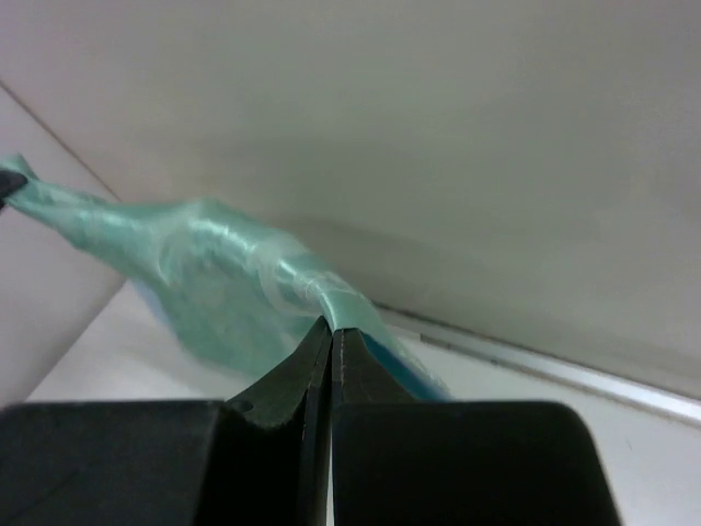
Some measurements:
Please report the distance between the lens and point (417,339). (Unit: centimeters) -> 56.8 cm.
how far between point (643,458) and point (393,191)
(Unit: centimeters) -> 36.3 cm.
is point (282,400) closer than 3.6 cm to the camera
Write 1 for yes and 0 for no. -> 0
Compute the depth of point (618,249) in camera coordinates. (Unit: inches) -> 13.9 in.
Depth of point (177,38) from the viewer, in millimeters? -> 410 mm.
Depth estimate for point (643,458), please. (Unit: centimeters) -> 42.4 cm.
